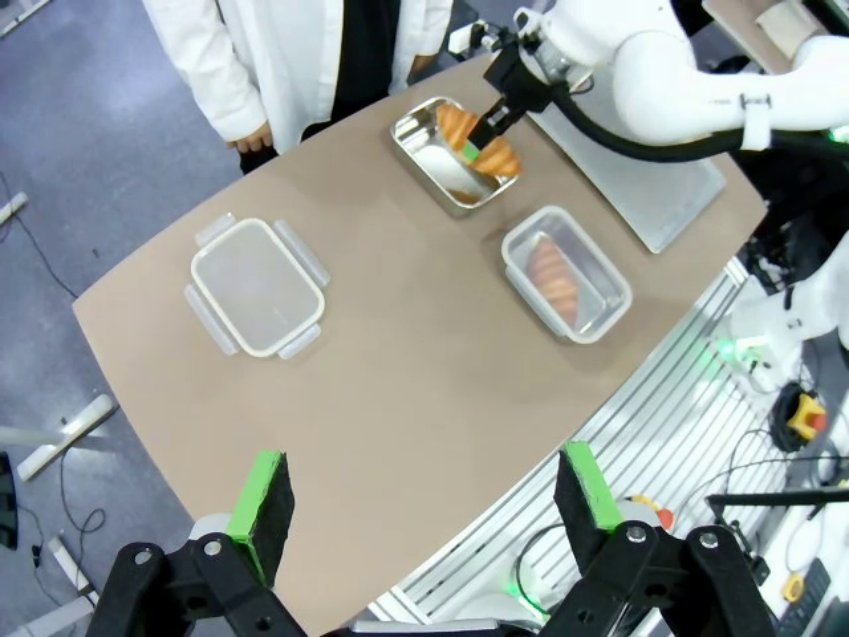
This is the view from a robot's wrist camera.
how far is the lid at (248,278) from the container at (559,268) in real life
A. 901 mm B. 443 mm
Answer: B
wondering how long the container at (559,268) is
A. 66 mm B. 195 mm C. 114 mm
Answer: B
Give me the range from the camera to the container at (559,268).
A. 358 mm B. 2569 mm C. 691 mm D. 1332 mm
Answer: C
